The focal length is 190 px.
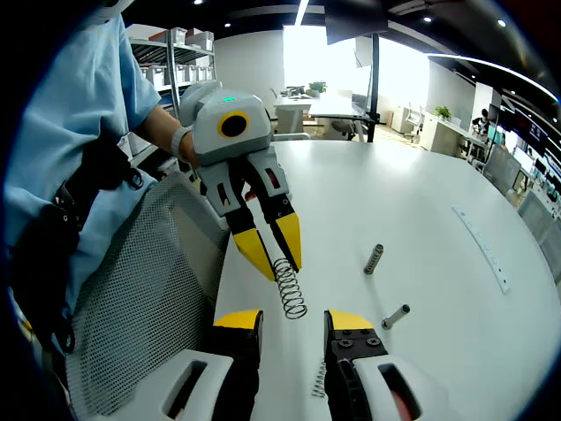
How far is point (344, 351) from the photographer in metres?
0.06

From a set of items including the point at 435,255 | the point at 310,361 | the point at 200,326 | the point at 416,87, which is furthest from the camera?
the point at 416,87

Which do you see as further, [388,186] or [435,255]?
[388,186]

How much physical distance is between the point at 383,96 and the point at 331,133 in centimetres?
221.9

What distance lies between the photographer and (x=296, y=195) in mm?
423

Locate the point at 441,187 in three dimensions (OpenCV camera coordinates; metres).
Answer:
(0.518, -0.087, 0.438)

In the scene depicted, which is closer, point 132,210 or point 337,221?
point 132,210

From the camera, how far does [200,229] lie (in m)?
0.32

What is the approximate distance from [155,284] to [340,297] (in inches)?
10.21

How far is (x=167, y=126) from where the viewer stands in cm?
23.1

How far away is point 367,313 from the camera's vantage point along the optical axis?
20.6 cm

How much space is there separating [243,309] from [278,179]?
0.18 m

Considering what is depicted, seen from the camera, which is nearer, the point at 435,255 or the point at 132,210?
the point at 132,210

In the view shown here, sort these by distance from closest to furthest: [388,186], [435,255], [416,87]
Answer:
[435,255] < [388,186] < [416,87]

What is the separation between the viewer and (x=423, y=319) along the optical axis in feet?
0.58

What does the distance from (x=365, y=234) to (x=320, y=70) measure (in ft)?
13.94

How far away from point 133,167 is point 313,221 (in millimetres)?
329

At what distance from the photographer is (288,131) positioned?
8.050 ft

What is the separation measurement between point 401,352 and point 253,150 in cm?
30.5

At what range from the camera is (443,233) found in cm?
29.6

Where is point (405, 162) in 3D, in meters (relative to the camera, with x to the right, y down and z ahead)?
(0.460, -0.187, 0.565)

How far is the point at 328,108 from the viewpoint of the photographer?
858mm

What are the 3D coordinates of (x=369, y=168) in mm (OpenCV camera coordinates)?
(271, -133, 519)
